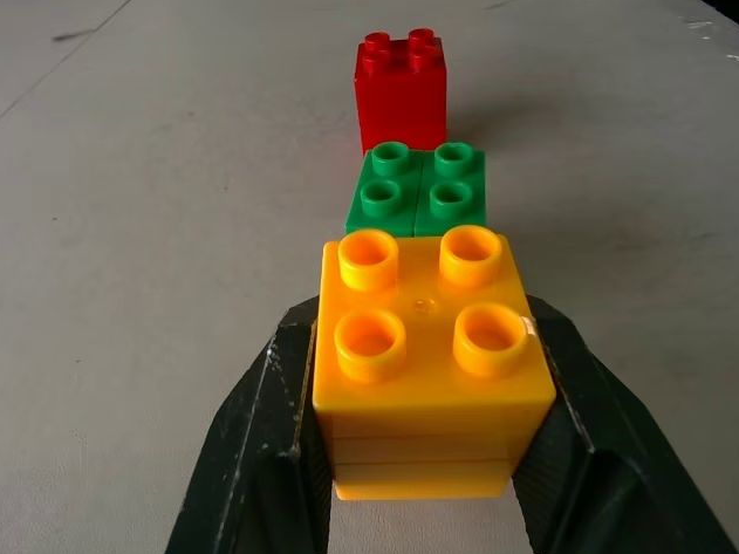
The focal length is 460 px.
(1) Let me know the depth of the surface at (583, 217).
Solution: It's 15.3 cm away.
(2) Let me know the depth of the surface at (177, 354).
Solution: It's 13.3 cm away.
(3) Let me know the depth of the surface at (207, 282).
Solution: It's 15.1 cm away.
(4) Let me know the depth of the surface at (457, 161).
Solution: It's 11.2 cm away.
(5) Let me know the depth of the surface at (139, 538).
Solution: It's 10.0 cm away.
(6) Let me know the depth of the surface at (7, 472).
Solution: It's 11.4 cm away.
